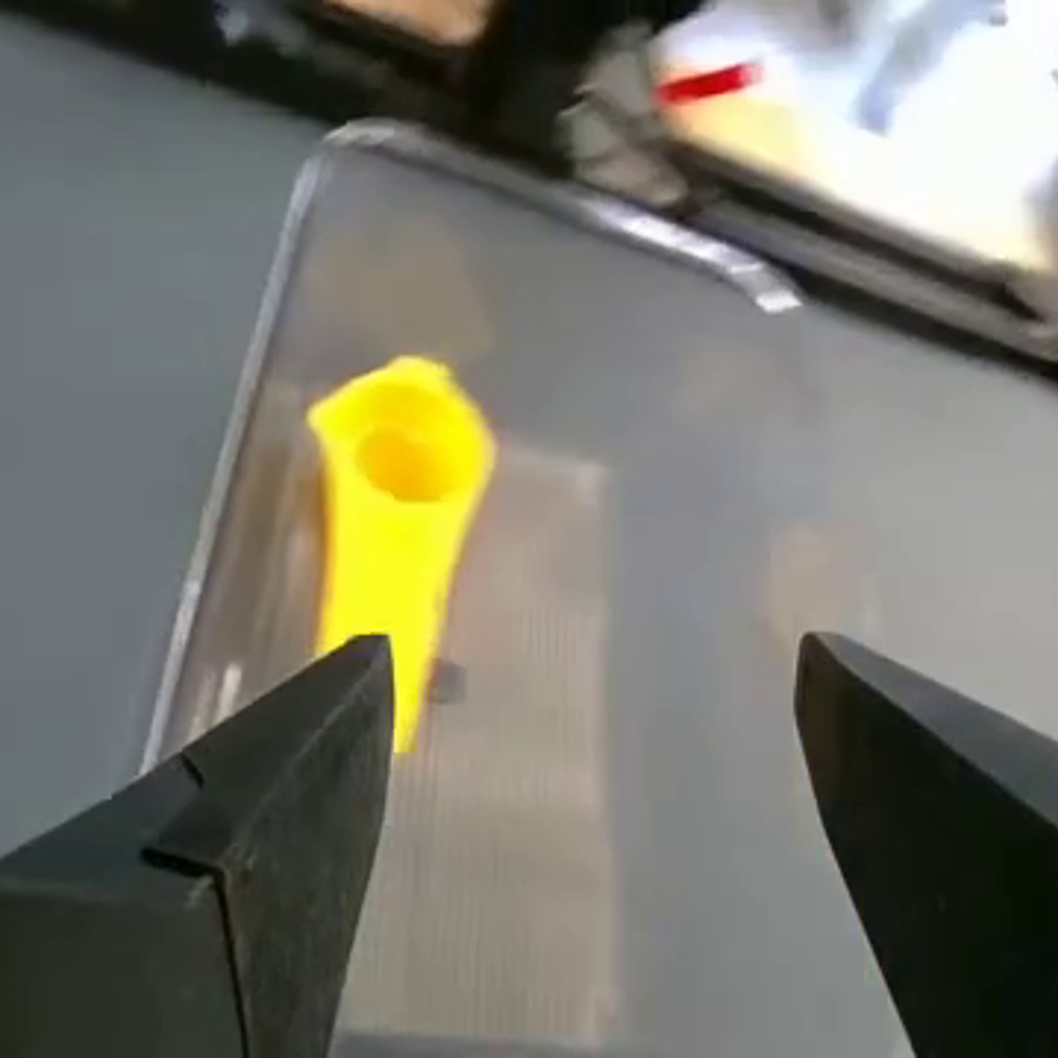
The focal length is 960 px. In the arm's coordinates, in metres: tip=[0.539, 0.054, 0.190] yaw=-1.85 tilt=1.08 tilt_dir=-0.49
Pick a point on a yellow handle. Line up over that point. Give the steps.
Yellow handle: pixel (407, 445)
Going straight down, the gripper lands at: (323, 1006)
Error right in the image ~ -0.004 m
Error up in the image ~ 0.141 m
Image right, in the arm's axes = (cos(yaw), sin(yaw)) = (cos(-1.85), sin(-1.85)) = (-0.276, -0.961)
Image up, in the arm's axes = (-sin(yaw), cos(yaw)) = (0.961, -0.276)
Move = error right * image right + error up * image up = -0.004 * (-0.276, -0.961) + 0.141 * (0.961, -0.276) = (0.137, -0.035) m
Target = tip + move = (0.539, 0.054) + (0.137, -0.035) = (0.676, 0.019) m
Length of the move = sqrt(0.137**2 + (-0.035)**2) = 0.141 m
Already lined up (within 0.02 m)? 0.141 >= 0.02, so no
